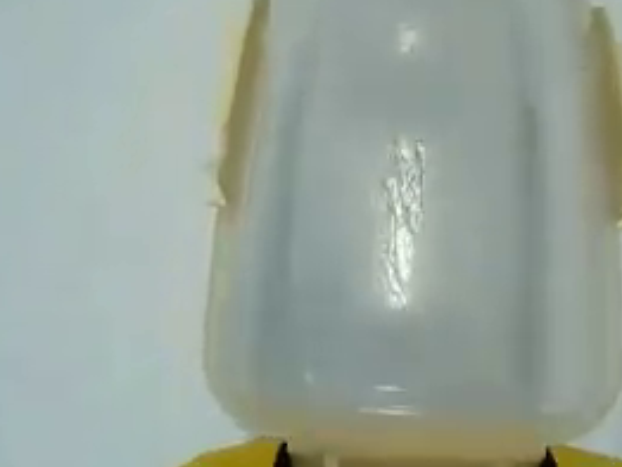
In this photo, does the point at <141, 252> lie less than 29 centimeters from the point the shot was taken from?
yes
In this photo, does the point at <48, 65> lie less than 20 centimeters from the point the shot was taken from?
no
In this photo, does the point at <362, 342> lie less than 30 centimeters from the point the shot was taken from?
yes
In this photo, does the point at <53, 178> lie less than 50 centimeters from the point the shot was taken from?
yes
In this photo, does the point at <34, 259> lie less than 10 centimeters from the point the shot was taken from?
no
